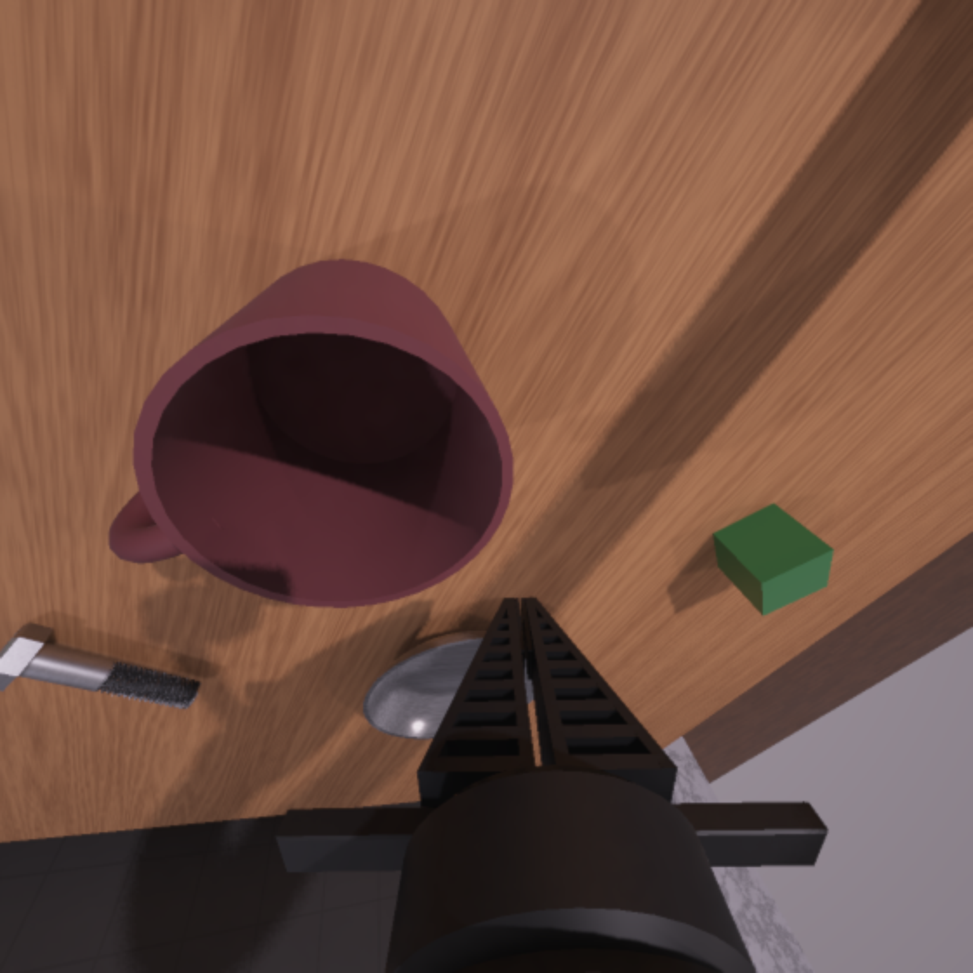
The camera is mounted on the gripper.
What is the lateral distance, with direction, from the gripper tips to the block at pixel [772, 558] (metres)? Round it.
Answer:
About 0.17 metres to the right.
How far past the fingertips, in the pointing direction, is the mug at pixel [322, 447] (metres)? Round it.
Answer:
Looks like 0.03 metres.
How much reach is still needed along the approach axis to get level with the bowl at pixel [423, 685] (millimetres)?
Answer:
Approximately 99 millimetres.
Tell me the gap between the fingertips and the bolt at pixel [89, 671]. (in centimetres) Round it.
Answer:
Around 22 centimetres, I'd say.
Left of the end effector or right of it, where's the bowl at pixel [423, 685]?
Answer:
Left.
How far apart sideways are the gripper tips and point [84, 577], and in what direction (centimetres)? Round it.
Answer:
Looks like 20 centimetres to the left.
